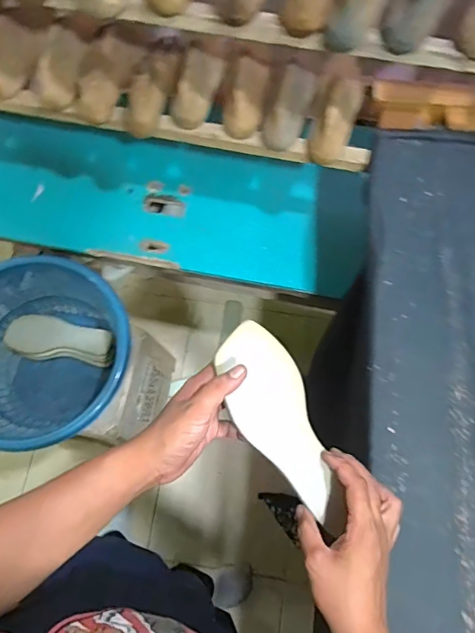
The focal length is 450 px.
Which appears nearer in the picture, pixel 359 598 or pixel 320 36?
pixel 359 598

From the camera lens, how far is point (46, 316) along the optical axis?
108.8cm

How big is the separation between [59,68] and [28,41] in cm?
6.8

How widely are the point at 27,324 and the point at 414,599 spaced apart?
942 mm

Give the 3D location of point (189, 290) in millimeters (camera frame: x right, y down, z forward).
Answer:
(-163, -89, 1531)

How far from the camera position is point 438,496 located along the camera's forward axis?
1.785 ft

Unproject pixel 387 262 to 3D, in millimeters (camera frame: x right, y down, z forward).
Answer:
(215, -78, 648)

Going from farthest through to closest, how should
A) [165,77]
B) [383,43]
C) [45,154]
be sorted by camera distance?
[45,154] > [165,77] > [383,43]

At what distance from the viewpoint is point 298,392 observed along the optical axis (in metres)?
0.486

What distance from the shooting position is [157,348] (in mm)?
1247

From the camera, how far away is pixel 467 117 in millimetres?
739

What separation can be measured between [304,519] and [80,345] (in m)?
0.807

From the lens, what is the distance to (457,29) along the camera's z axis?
1.785 feet

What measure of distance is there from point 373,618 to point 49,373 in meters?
0.917

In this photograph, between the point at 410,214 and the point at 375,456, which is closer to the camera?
the point at 375,456

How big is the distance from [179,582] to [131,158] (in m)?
0.834

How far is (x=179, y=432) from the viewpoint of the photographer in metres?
0.409

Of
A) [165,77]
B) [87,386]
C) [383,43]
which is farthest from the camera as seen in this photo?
[87,386]

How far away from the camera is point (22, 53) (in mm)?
746

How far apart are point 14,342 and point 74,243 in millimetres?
274

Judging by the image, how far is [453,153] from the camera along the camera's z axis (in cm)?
72.7

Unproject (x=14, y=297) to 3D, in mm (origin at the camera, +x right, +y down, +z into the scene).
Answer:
(-504, -42, 1024)
